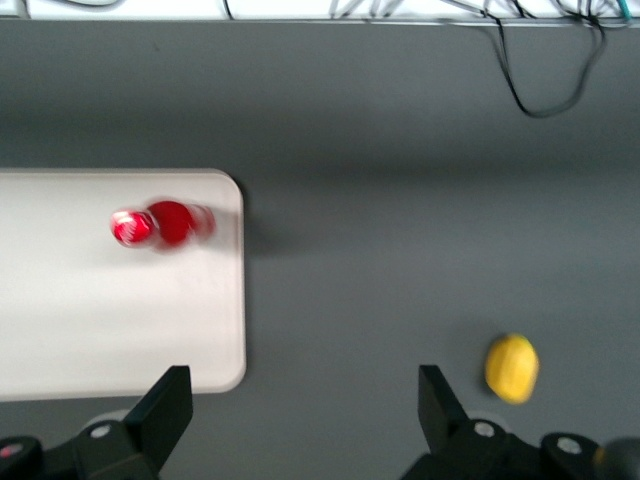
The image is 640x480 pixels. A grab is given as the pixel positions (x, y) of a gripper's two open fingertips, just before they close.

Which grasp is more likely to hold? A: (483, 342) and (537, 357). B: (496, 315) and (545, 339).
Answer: A

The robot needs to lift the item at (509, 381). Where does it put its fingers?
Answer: [[495, 397], [507, 329]]

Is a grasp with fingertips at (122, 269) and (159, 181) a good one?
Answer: Yes

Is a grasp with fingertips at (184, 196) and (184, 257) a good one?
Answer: No

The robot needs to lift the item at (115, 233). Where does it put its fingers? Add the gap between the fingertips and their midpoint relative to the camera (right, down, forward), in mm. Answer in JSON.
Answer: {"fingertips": [[155, 196], [156, 257]], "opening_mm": 52, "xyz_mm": [-142, -11, 323]}

